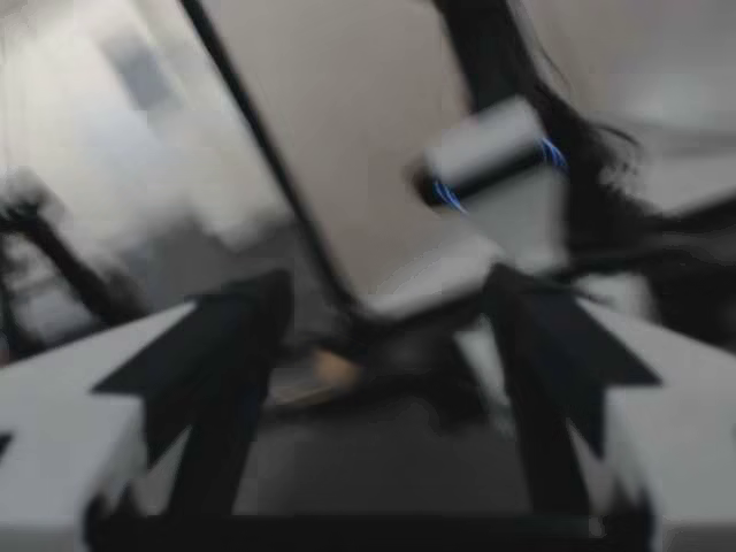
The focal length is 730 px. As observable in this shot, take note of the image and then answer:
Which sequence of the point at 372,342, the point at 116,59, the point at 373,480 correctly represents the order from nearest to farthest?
the point at 373,480, the point at 372,342, the point at 116,59

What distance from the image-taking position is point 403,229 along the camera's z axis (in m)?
1.182

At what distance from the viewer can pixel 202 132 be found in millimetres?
1824

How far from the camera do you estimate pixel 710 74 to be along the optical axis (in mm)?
1021

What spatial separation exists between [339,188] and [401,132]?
0.134m

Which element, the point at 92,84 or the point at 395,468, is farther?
the point at 92,84

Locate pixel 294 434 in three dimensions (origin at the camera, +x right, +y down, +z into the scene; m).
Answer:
(-0.076, 0.161, 0.801)

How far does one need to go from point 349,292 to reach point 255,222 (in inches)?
28.88

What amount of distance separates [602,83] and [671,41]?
0.103m

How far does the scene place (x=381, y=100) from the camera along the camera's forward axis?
1104mm

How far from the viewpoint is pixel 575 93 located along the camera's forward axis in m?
1.067

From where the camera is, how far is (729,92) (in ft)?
3.368

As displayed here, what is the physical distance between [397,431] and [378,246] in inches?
21.06

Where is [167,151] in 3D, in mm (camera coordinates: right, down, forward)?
(-501, -345, 1862)

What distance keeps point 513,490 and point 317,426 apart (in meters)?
0.293

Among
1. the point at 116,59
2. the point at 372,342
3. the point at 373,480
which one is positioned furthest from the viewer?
the point at 116,59

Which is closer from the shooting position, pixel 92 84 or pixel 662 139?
pixel 662 139

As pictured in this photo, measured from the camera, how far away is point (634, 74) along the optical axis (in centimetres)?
104.1

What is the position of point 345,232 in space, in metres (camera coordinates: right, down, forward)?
(-0.031, -0.088, 1.197)

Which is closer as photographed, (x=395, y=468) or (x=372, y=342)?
(x=395, y=468)

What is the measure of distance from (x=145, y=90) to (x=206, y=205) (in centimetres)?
31.8

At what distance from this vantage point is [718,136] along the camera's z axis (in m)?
1.056

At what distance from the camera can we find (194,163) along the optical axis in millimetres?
1862
